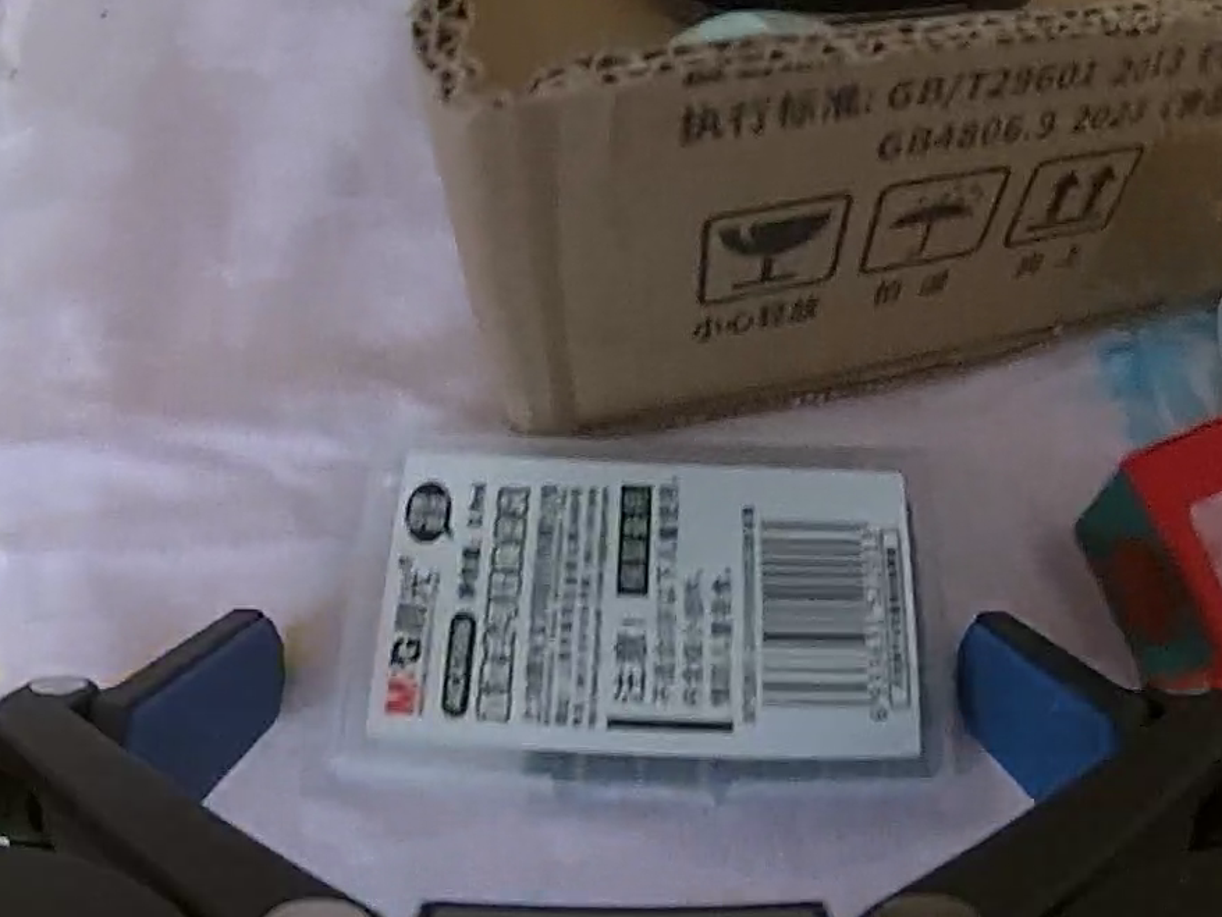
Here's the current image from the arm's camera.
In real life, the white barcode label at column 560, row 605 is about 7.8cm long.
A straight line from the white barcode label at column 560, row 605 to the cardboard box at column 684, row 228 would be 5.7cm long.
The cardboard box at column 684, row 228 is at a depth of 12.7cm.
